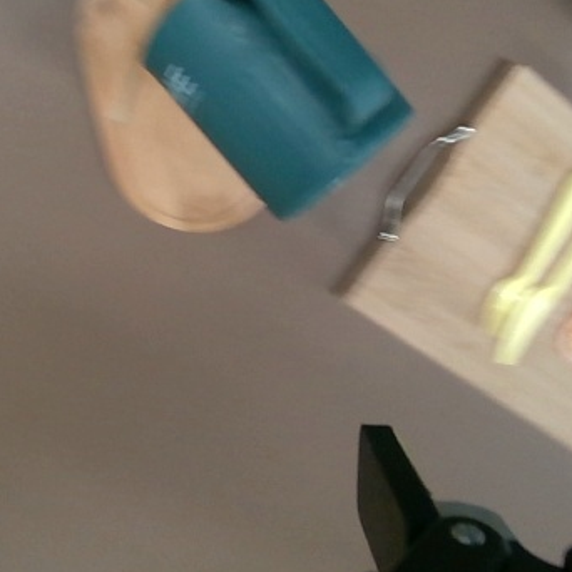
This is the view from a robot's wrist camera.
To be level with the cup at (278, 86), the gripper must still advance 10.2 cm.
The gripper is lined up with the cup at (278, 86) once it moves 3.8 cm right and 10.6 cm up.
